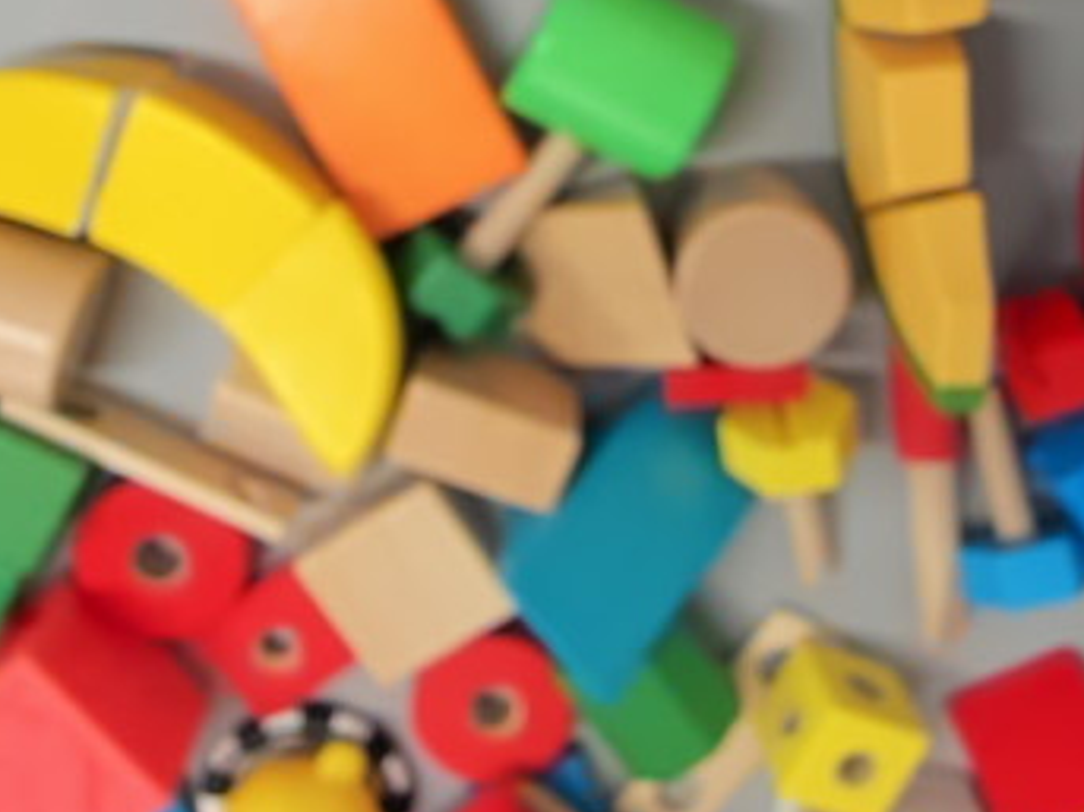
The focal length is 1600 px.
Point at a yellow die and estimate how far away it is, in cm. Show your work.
Pixel: (845, 734)
Edges: (766, 692), (914, 776)
Size in the image = sqrt((914 - 766)^2 + (776 - 692)^2) = 170 px
Physical size ≈ 4.5 cm
Distance = focal length * physical size / size in the image = 1600 * 4.5 / 170 = 42.4 cm
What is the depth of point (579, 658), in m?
0.397
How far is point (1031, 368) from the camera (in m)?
0.414
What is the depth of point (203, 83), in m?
0.409
